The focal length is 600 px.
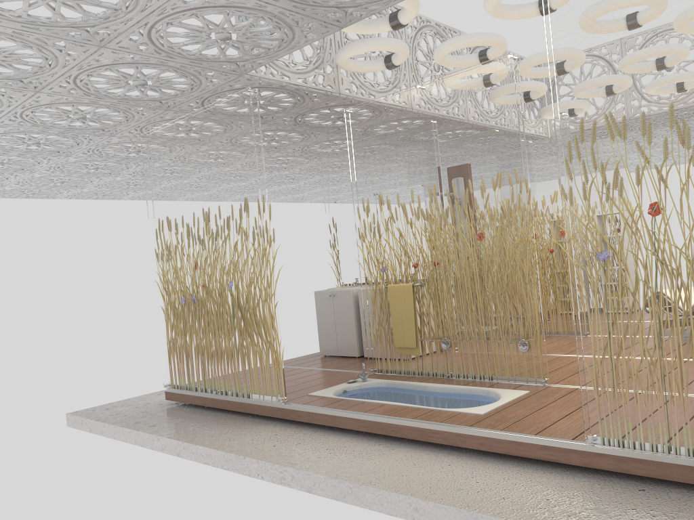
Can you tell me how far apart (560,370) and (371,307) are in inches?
70.5

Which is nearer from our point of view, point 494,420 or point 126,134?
point 494,420

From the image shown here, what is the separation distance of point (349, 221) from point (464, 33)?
2.99 m

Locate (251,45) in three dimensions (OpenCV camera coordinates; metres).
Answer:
(-0.72, -1.61, 4.52)

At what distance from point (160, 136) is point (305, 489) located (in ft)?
12.3

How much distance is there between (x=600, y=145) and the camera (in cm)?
305

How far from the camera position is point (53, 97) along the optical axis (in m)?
5.29

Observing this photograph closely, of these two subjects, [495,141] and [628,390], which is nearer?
[628,390]

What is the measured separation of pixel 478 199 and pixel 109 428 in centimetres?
389

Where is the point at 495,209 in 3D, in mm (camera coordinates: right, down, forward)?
(1201, -408, 4853)

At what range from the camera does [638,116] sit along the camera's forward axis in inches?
115

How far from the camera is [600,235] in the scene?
3.08 metres

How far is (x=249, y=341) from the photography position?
511cm

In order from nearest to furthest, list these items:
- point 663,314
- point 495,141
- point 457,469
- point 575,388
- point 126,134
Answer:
point 663,314, point 457,469, point 575,388, point 495,141, point 126,134

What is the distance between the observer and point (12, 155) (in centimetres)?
730

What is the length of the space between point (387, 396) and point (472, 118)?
7.90 ft

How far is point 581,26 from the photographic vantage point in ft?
10.1

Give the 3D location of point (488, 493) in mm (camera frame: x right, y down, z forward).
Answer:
(733, 1208, 3101)

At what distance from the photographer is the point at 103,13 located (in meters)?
3.78

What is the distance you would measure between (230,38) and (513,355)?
3253 millimetres

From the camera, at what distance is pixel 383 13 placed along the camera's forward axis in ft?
22.1

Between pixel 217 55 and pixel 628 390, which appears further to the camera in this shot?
pixel 217 55

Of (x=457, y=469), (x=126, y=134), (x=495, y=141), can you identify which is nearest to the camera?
(x=457, y=469)
